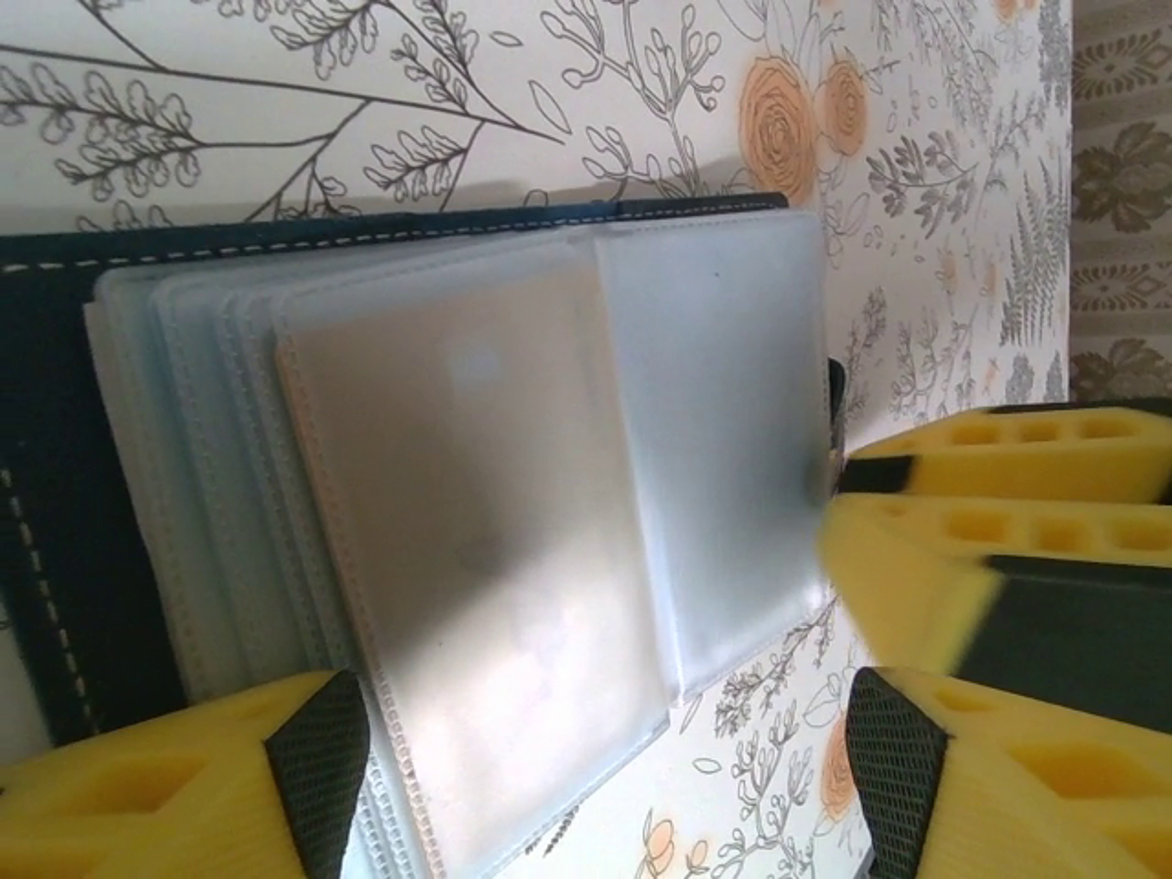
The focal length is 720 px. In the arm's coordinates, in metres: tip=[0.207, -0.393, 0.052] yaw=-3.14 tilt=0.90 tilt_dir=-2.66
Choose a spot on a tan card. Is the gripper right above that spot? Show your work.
Tan card: at (477, 550)
Going straight down, the gripper lands at: (497, 659)
Offset right in the image ≈ -0.004 m
Offset up in the image ≈ 0.018 m
Image right, in the arm's axes = (cos(yaw), sin(yaw)) = (cos(-3.14), sin(-3.14)) = (-1.000, -0.002)
Image up, in the arm's axes = (-sin(yaw), cos(yaw)) = (0.002, -1.000)
Move = offset right · image right + offset up · image up = -0.004 · (-1.000, -0.002) + 0.018 · (0.002, -1.000) = (0.004, -0.018) m
New position = tip + move = (0.207, -0.393) + (0.004, -0.018) = (0.211, -0.411) m
Length of the move = √(0.004² + (-0.018)²) = 0.018 m
Lined up (within 0.02 m)? 0.018 < 0.02, so yes
